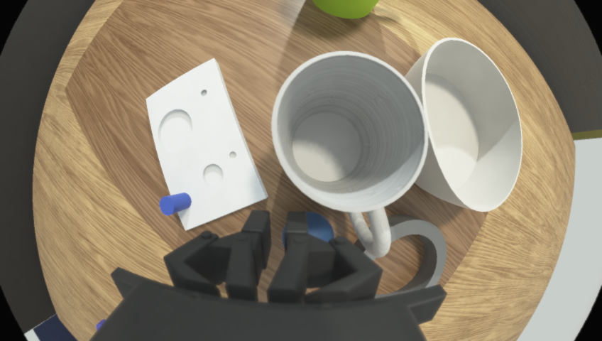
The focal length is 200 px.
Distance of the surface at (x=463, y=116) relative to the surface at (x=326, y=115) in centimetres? 16.3
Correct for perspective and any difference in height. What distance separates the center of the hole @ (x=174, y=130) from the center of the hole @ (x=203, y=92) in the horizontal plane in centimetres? 4.2
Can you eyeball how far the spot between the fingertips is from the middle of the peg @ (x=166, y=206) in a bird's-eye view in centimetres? 8.6
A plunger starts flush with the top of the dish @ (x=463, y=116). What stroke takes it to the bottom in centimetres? 6.0
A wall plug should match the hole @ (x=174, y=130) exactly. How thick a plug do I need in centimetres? 3.9
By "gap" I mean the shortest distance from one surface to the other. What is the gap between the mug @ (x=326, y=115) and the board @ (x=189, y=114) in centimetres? 2.9
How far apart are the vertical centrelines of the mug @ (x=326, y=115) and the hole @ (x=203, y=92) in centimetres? 11.6
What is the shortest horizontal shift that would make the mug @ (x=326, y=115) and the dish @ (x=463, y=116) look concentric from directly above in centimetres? 12.7
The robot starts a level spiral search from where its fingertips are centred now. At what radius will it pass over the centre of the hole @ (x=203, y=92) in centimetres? 12.0
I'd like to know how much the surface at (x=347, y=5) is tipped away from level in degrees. 84
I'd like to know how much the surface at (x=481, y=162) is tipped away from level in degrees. 78
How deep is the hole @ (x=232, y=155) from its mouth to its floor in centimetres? 0.3
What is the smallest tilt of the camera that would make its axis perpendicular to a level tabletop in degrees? 2
